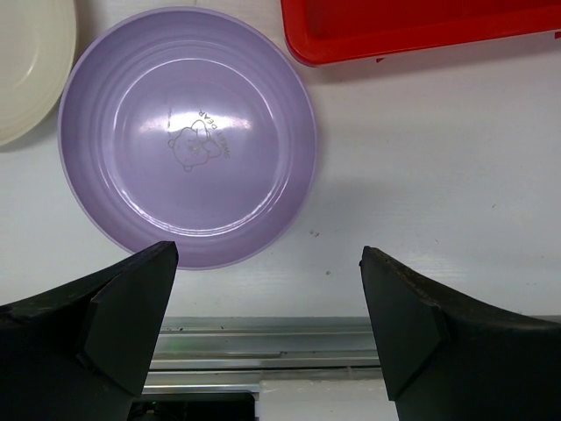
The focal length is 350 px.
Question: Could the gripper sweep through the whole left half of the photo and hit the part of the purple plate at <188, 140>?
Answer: Yes.

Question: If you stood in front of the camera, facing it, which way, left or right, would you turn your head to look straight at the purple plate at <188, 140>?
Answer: Right.

